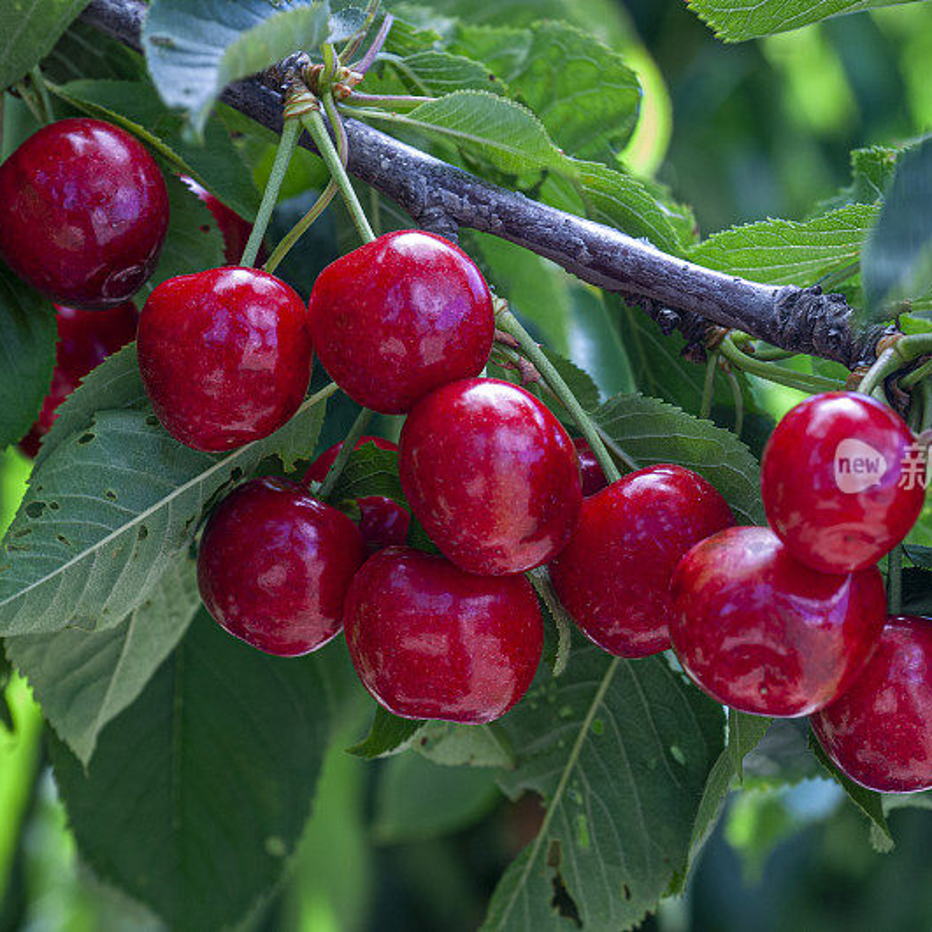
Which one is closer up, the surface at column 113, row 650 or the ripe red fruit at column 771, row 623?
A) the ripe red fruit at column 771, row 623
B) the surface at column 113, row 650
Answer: A
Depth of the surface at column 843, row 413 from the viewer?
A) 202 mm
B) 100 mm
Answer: A
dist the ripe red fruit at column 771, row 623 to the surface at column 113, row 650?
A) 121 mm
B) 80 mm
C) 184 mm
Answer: A
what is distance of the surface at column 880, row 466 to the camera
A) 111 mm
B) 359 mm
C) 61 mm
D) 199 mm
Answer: D
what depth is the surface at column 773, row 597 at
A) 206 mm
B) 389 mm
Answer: A
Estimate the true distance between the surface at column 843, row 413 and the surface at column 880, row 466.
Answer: 7 mm
